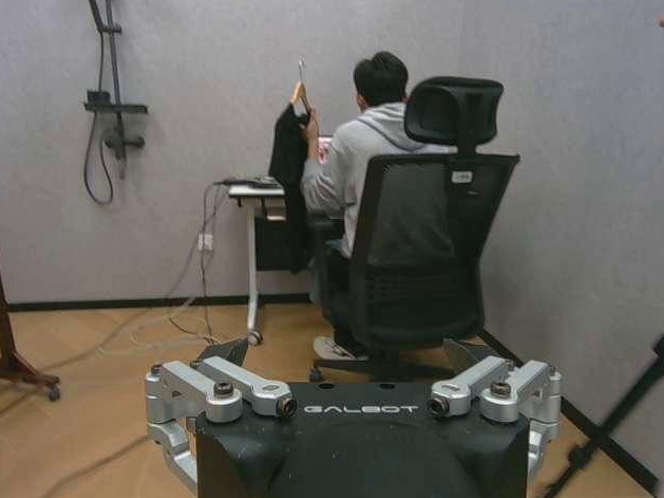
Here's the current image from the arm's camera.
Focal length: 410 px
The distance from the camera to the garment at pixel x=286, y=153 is 1.46m.
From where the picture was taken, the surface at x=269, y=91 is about 2.23m away.
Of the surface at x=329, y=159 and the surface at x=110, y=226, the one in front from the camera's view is the surface at x=329, y=159.
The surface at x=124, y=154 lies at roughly 2.15m from the camera.
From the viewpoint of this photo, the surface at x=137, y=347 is 2.00m away.
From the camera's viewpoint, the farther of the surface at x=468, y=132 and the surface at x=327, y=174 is the surface at x=327, y=174.
